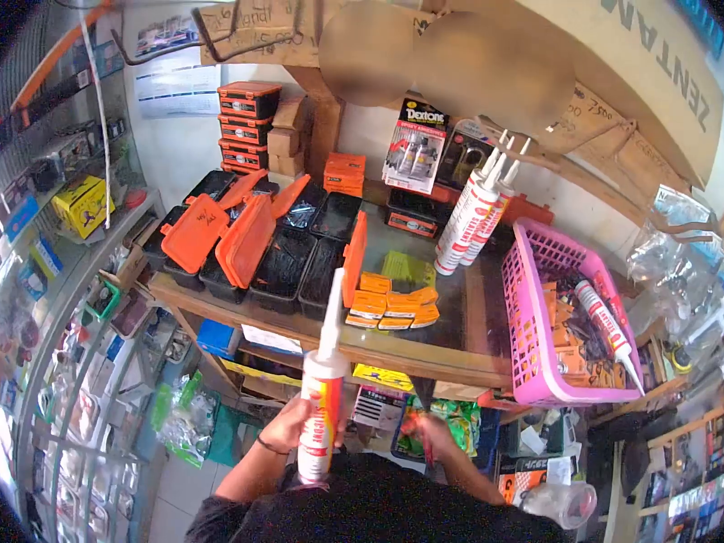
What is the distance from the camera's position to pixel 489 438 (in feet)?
2.406

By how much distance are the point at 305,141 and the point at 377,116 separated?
6.38 inches

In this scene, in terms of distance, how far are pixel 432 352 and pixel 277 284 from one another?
30.5cm

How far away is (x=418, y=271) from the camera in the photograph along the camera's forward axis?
35.23 inches

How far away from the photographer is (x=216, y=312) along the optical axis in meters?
0.469

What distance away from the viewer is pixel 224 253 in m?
0.349

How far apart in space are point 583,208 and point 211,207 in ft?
2.901

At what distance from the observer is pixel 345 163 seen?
0.581 meters

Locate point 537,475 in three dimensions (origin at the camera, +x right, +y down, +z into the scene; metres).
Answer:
(0.562, 0.658, 0.579)

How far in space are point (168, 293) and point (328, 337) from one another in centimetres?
39.4

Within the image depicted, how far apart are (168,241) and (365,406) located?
726 mm

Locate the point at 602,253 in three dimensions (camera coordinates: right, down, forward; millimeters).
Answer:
(707, -56, 588)

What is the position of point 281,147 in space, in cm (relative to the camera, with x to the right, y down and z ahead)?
(-17.1, -26.2, 53.2)

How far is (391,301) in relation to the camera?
427 mm

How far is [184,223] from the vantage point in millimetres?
402

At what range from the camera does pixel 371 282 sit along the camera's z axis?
1.464 ft

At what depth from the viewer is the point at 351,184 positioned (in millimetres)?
584
